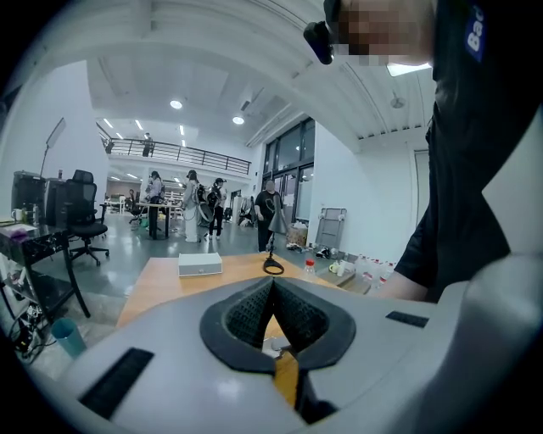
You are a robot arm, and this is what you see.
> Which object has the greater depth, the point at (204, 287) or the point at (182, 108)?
the point at (182, 108)
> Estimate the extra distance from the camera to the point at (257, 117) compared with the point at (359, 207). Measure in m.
roughly 2.02 m
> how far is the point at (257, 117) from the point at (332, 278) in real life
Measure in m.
roughly 5.70 m
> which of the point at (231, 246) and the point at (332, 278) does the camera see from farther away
the point at (231, 246)
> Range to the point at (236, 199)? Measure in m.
roughly 5.74 m
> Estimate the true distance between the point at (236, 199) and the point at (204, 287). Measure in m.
roughly 5.48 m
